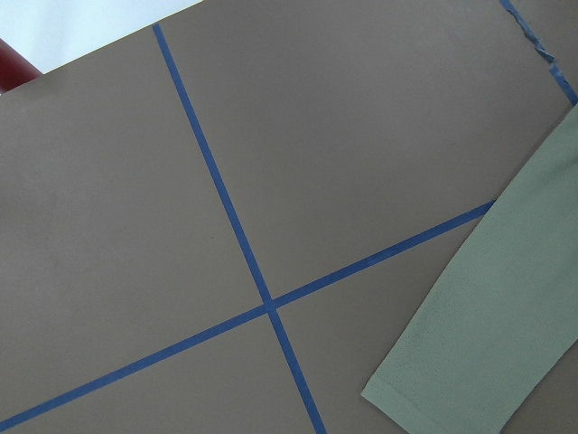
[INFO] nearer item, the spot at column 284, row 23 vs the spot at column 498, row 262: The spot at column 498, row 262
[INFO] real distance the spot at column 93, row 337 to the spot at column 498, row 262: 44.1 cm
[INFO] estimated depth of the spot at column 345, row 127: 48.8 cm
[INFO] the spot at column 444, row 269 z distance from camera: 43.8 cm
